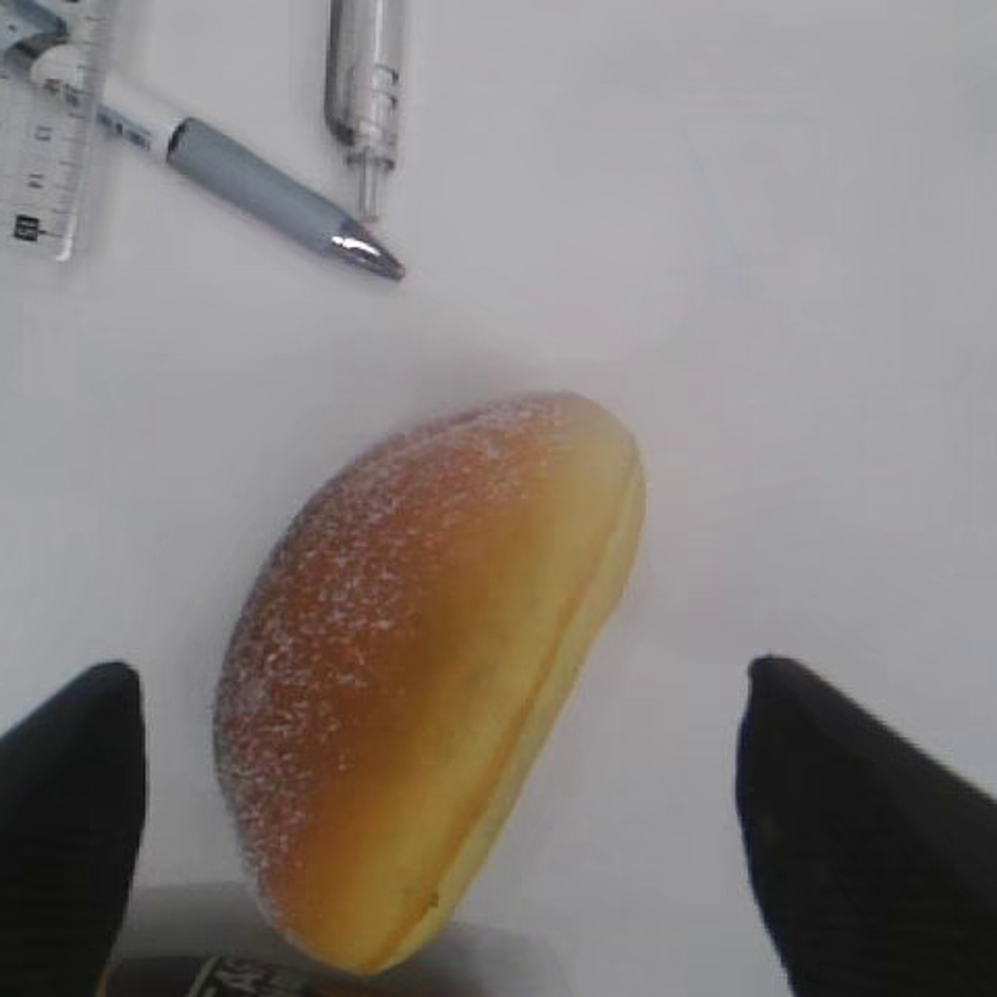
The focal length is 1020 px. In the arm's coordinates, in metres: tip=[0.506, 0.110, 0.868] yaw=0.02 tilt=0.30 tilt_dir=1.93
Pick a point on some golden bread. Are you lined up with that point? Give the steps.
Golden bread: pixel (424, 663)
Going straight down, the gripper lands at: (467, 632)
Error right in the image ≈ -0.007 m
Error up in the image ≈ -0.005 m
Image right, in the arm's axes = (cos(yaw), sin(yaw)) = (cos(0.02), sin(0.02)) = (1.000, 0.020)
Image up, in the arm's axes = (-sin(yaw), cos(yaw)) = (-0.020, 1.000)
Move = error right × image right + error up × image up = -0.007 × (1.000, 0.020) + (-0.005) × (-0.020, 1.000) = (-0.007, -0.005) m
Goal = tip + move = (0.506, 0.110) + (-0.007, -0.005) = (0.499, 0.105) m
Distance to move = √((-0.007)² + (-0.005)²) = 0.009 m
Lined up (within 0.02 m)? 0.009 < 0.02, so yes
